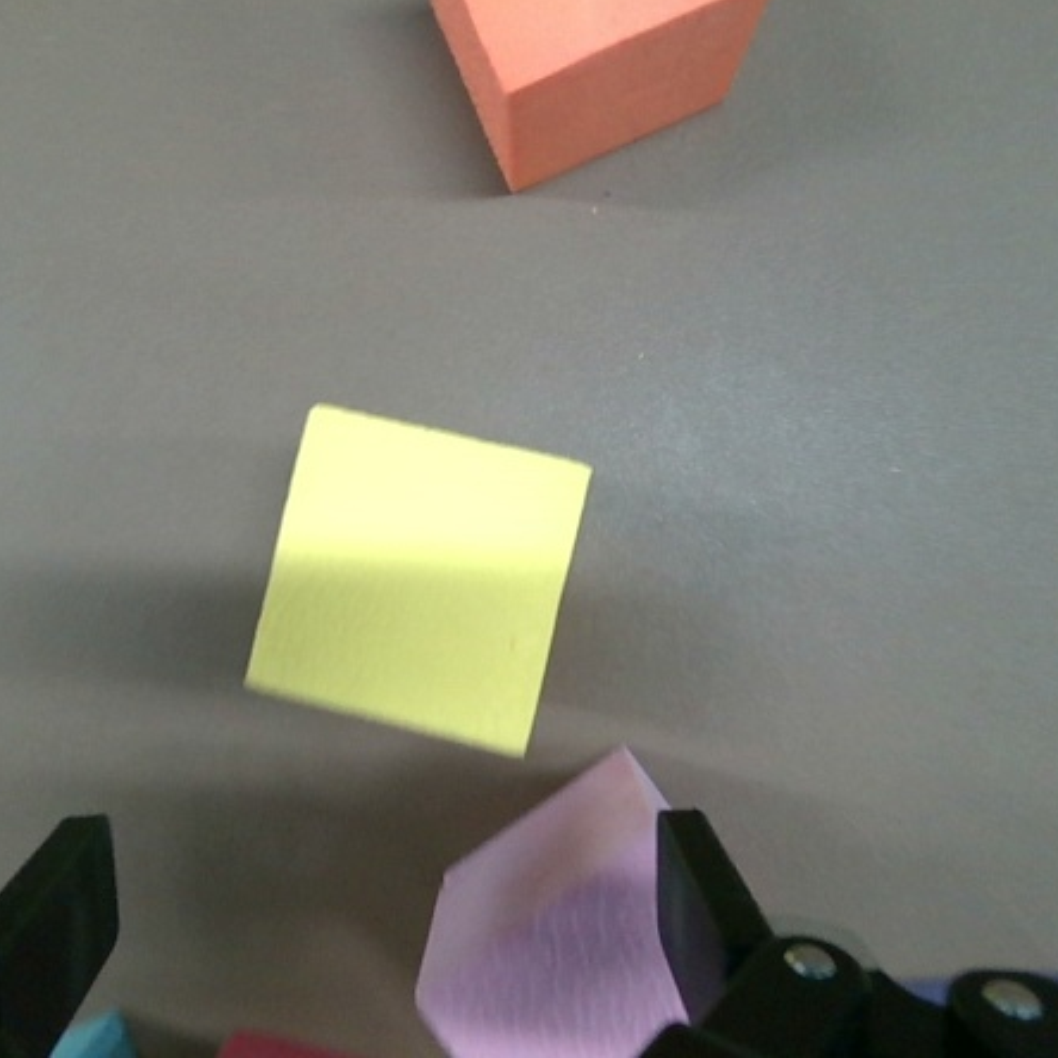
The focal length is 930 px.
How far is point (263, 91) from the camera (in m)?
0.26
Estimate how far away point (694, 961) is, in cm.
12.5
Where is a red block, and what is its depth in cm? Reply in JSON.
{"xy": [594, 27], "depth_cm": 19.5}
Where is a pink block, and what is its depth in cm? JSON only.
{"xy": [542, 961], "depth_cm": 17.8}
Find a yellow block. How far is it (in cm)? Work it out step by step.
Pixel: (425, 546)
Endpoints: (384, 719), (451, 434)
Size in the image = √((451 − 384)² + (719 − 434)²) = 293 px
True size ≈ 5.9 cm
Distance from the camera = focal length × true size ÷ size in the image = 930 × 5.9 ÷ 293 = 18.7 cm
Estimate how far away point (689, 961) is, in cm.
12.8
